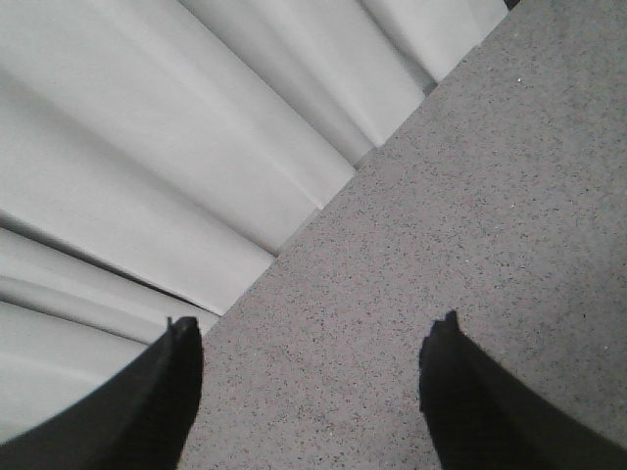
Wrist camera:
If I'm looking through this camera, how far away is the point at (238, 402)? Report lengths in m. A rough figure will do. About 0.55 m.
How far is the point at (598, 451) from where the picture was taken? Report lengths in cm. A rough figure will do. About 7 cm.
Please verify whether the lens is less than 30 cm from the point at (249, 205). No.
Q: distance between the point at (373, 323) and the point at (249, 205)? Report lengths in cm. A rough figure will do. About 21 cm.
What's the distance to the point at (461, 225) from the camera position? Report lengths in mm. About 511 mm.
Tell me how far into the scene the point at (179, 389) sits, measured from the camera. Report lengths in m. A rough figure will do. About 0.09 m.
